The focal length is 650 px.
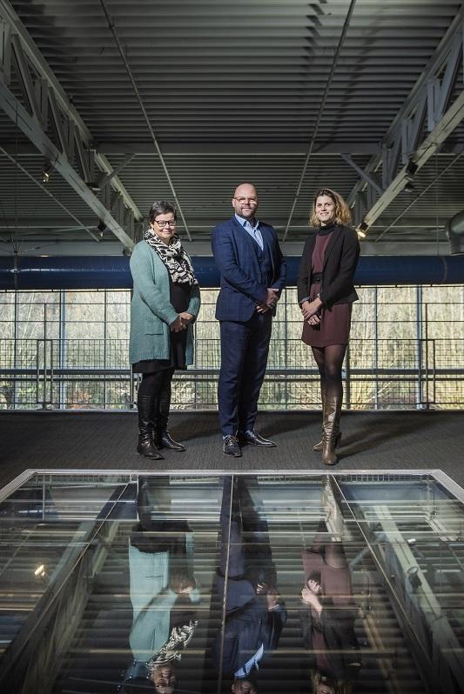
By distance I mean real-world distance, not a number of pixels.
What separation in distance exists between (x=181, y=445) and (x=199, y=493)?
1056 mm

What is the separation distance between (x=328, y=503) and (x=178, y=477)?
755 mm

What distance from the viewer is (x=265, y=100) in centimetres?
593

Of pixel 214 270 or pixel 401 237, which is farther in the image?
pixel 401 237

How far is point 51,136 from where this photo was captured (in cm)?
636

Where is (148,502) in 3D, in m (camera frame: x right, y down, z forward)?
(-0.31, 0.57, 2.38)

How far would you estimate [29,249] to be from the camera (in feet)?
39.5

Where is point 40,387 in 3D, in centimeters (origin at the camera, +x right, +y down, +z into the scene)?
(-386, 82, 1307)

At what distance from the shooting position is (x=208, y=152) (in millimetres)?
7094

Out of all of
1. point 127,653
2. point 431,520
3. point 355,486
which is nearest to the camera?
point 127,653

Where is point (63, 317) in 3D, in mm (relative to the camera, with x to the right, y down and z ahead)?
(-3609, -626, 13922)

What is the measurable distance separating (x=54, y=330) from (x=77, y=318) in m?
0.72

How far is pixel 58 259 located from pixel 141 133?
1.77 m

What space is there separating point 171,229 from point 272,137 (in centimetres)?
392

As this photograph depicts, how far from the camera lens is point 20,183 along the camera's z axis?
8.82m

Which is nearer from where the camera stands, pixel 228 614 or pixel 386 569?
pixel 228 614

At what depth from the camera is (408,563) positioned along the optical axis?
65.9 inches

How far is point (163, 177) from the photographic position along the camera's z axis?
8.60 meters

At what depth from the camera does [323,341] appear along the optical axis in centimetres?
321

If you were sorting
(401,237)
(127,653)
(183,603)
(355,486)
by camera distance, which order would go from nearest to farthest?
1. (127,653)
2. (183,603)
3. (355,486)
4. (401,237)

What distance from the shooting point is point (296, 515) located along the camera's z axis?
218 centimetres

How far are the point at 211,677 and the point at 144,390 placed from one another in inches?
91.5

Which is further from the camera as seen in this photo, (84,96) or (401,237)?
(401,237)
